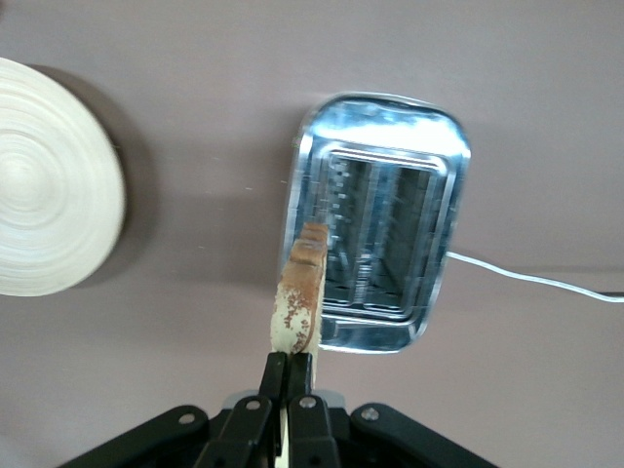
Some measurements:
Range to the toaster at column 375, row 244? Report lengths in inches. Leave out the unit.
13.9
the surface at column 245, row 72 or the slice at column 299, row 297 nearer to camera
slice at column 299, row 297
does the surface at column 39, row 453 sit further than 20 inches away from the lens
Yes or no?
yes
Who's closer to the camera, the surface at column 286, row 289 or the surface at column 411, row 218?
surface at column 286, row 289
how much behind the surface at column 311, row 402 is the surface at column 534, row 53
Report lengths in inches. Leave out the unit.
13.8
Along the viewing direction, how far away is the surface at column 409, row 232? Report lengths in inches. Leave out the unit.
14.9
